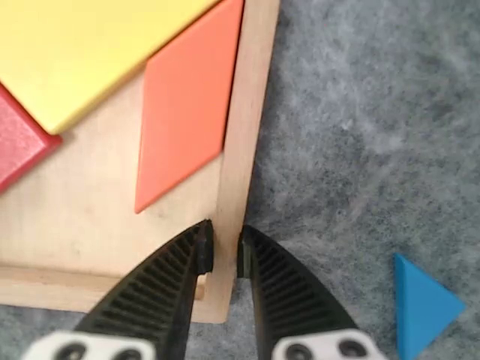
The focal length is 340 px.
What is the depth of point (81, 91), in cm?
10.3
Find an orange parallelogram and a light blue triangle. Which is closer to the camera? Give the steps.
Orange parallelogram: at (185, 124), depth ≈ 10.7 cm
Light blue triangle: at (421, 307), depth ≈ 13.1 cm
Depths: 10.7 < 13.1
Closer: orange parallelogram
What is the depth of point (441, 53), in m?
0.11
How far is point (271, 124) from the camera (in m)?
0.12
